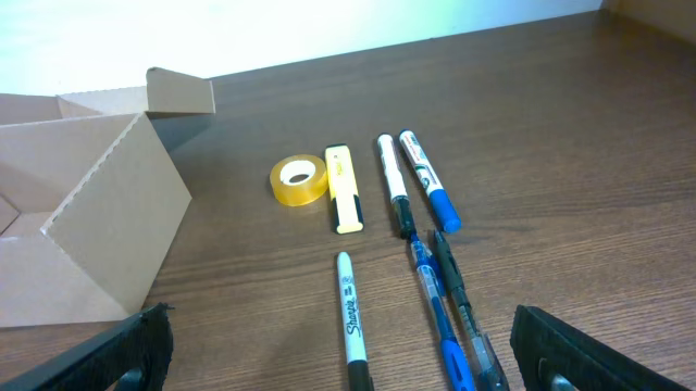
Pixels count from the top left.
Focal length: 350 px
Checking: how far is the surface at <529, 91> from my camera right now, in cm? 43.5
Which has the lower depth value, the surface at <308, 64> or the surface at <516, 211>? surface at <516, 211>
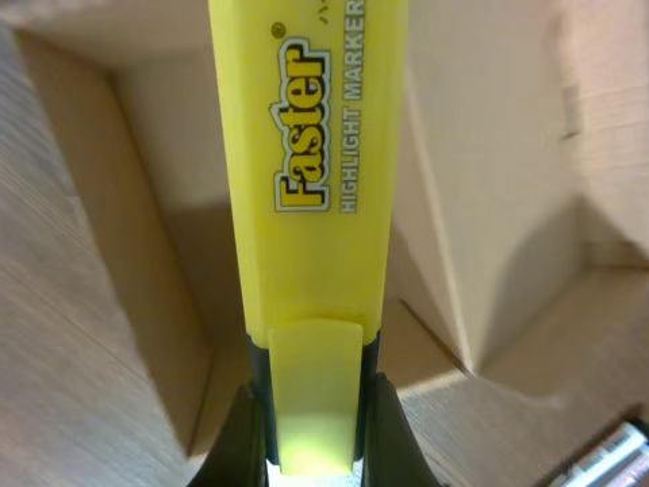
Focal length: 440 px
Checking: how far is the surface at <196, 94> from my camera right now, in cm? 25.5
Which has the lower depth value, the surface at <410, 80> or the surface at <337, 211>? surface at <337, 211>
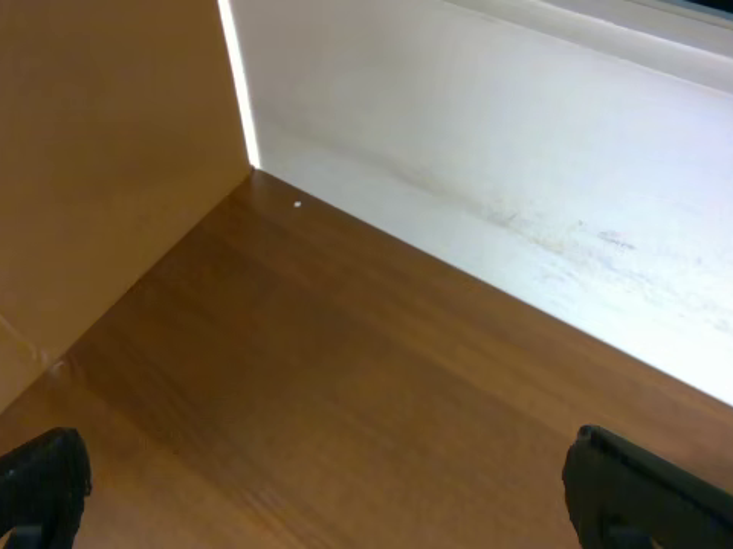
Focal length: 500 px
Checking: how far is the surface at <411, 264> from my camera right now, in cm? 73.7
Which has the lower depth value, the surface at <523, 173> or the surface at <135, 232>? surface at <523, 173>
